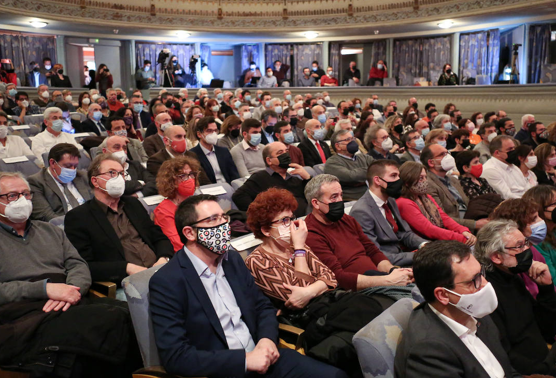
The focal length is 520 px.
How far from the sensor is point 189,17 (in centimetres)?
1533

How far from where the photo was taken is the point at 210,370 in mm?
2005

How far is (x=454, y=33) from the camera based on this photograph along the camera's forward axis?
14.5 meters

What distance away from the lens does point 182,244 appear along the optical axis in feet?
11.7

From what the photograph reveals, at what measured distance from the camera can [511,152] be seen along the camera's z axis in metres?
5.06

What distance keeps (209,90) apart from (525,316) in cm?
1408

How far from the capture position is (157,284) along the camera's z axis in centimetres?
214

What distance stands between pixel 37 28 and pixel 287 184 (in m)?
12.4

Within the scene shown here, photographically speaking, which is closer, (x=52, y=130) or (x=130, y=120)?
(x=52, y=130)

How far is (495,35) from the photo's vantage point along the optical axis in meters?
13.6

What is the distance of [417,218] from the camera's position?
12.1ft

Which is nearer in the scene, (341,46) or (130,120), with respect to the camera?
(130,120)

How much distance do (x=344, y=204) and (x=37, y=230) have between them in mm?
2085

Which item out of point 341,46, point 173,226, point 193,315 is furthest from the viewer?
point 341,46

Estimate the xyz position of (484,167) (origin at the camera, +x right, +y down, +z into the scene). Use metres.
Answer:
(2.03, -0.21, 5.03)

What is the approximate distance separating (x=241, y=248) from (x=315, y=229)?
0.48m

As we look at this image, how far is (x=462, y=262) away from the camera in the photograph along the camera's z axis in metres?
1.86

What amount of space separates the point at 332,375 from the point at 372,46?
1609 cm

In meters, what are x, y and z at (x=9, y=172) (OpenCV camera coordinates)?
(-1.42, -0.08, 2.79)

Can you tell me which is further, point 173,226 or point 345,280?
point 173,226

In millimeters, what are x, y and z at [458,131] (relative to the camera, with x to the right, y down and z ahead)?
(2246, -708, 6371)

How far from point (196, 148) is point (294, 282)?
9.50 feet

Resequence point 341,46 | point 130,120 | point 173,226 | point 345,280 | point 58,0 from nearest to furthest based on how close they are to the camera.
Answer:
point 345,280 → point 173,226 → point 130,120 → point 58,0 → point 341,46
